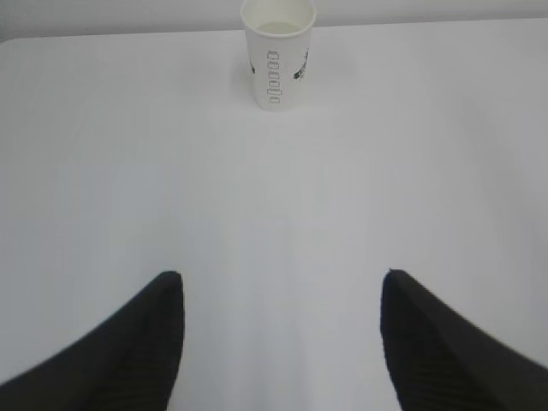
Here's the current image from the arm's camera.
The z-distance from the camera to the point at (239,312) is 0.362 meters.
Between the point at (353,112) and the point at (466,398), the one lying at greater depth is the point at (353,112).
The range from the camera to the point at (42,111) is 0.520 meters.
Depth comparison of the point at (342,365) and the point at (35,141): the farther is the point at (35,141).
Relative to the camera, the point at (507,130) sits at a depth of 0.492 meters.
